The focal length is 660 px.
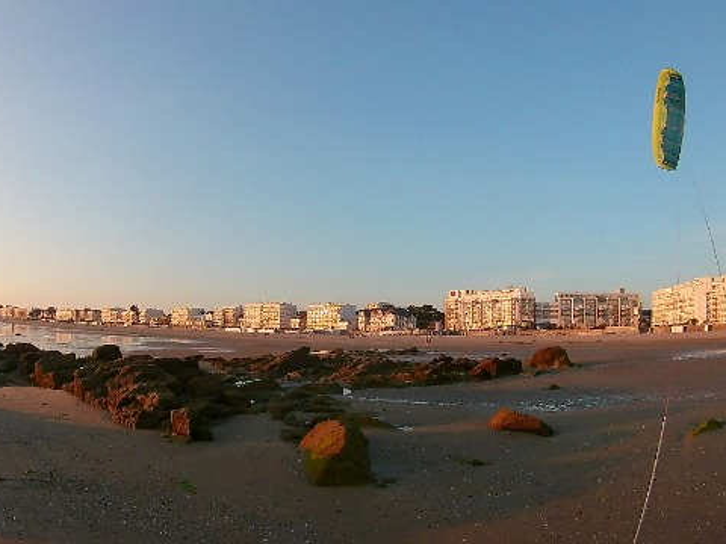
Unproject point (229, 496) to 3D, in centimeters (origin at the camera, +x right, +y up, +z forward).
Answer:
(-189, -317, 922)

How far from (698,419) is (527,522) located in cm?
638

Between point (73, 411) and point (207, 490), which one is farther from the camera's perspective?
point (73, 411)

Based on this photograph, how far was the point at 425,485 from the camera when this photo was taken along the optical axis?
9.46 m

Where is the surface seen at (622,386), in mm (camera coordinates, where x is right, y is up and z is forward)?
(7990, -3528, 20567)

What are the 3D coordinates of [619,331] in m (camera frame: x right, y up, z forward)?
(28.72, -6.72, 74.79)

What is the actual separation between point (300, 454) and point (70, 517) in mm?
3841

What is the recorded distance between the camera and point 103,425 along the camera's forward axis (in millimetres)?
14583

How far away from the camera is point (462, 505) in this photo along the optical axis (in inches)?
339

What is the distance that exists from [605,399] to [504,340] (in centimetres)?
4664

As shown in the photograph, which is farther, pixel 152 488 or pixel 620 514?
pixel 152 488

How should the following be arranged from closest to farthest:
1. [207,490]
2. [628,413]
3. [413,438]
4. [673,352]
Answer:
[207,490] → [413,438] → [628,413] → [673,352]

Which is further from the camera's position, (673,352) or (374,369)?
(673,352)

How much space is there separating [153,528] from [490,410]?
10.1 meters

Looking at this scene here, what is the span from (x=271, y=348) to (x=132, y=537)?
49.8 m

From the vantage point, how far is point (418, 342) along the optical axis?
67.5 m

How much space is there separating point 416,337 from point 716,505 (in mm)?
70962

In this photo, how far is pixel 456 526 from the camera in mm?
7879

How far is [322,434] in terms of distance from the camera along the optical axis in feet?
35.6

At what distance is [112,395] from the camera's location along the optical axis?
53.6ft

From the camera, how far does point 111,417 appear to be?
608 inches

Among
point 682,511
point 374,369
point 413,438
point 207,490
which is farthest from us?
point 374,369

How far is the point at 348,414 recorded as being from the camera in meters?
13.8
